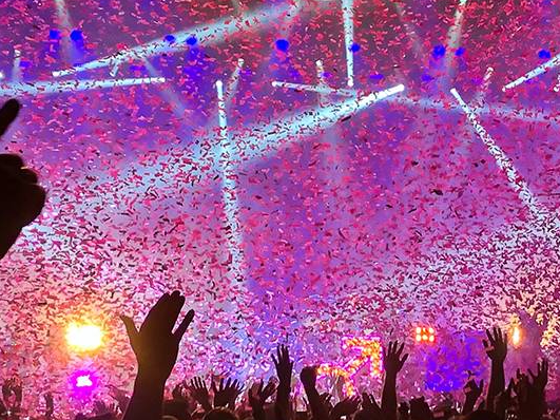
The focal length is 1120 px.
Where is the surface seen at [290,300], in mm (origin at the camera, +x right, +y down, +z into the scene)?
(300, 2535, 31346)

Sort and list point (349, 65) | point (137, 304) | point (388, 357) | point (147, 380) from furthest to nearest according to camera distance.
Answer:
1. point (349, 65)
2. point (137, 304)
3. point (388, 357)
4. point (147, 380)

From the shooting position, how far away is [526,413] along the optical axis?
20.0ft

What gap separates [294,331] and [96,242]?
590 cm

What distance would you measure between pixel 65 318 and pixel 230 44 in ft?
28.7

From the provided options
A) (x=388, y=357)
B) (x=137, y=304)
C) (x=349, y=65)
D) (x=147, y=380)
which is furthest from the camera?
(x=349, y=65)

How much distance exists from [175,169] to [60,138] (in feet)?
10.5

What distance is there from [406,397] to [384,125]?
8.04m

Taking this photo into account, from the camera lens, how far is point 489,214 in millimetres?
31050

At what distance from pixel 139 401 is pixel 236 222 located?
89.4ft

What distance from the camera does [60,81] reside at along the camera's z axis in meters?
29.3

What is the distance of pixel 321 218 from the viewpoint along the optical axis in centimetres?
3196

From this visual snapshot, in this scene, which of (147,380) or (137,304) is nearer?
(147,380)

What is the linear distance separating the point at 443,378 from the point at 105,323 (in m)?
9.03

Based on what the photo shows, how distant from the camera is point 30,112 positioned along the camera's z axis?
28.9 meters

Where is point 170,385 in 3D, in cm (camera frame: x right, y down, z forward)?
(-251, 403, 2570)

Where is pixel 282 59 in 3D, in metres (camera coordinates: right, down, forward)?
(0.07, -4.11, 30.76)

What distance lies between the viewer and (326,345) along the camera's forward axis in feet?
99.8

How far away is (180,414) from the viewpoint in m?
7.46

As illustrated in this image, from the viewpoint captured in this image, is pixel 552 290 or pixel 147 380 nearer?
pixel 147 380

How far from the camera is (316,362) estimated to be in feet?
93.7

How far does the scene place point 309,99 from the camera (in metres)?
31.4
